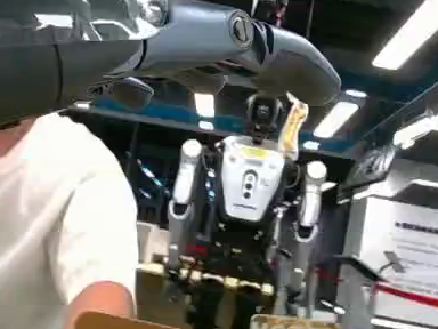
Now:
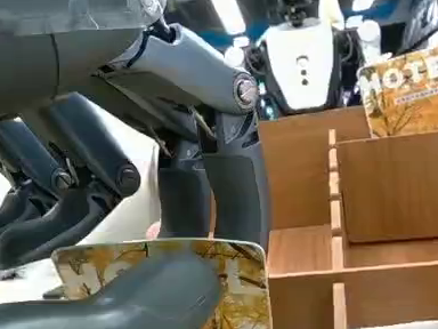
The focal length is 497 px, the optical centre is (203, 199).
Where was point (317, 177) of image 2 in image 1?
out of view
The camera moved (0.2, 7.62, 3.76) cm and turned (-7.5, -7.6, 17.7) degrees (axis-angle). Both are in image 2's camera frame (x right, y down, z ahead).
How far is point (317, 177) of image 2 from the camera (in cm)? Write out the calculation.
Same point in image 1: out of view, so can't triangulate
Depth ≈ 26.1 cm
